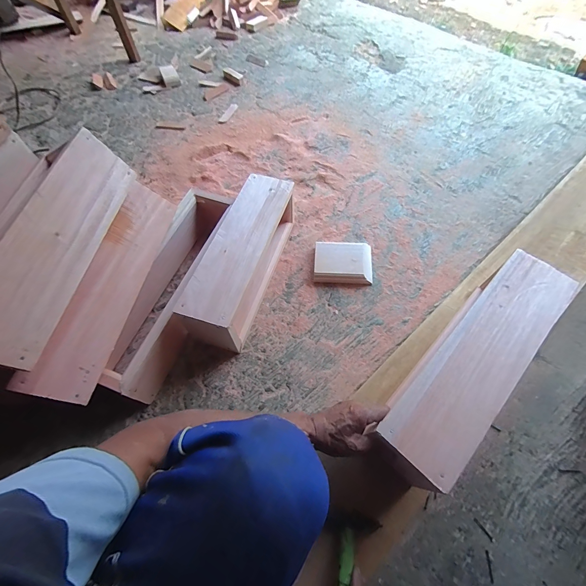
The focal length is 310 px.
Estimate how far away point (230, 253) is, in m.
0.641
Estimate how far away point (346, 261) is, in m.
0.737
